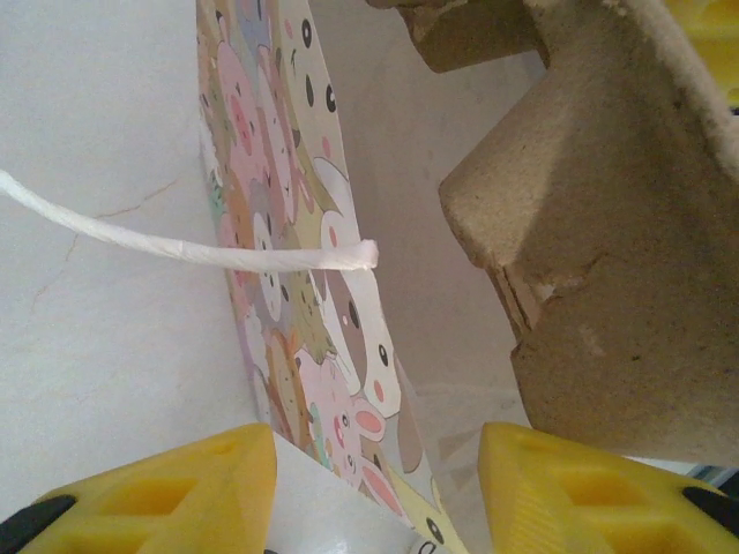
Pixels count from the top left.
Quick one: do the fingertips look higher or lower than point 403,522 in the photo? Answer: higher
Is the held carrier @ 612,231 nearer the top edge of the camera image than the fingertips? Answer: yes
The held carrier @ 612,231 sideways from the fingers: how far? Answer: 3.7 centimeters right
